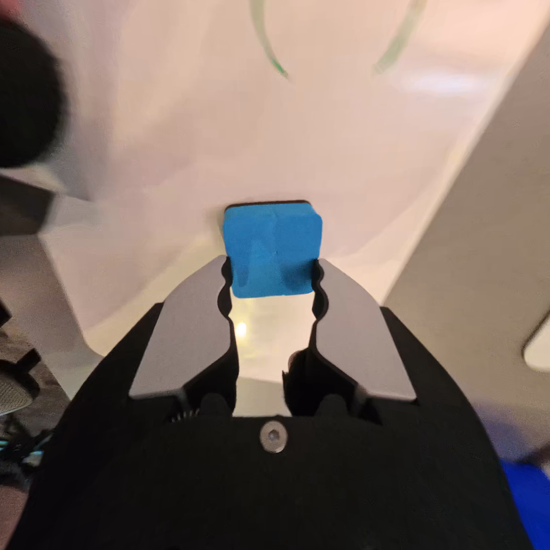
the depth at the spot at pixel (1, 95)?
0.062 m
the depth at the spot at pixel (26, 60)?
0.065 m
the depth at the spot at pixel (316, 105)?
0.105 m
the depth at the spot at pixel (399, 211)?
0.132 m
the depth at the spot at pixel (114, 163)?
0.121 m
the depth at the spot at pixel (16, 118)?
0.066 m
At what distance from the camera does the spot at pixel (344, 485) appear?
0.043 m
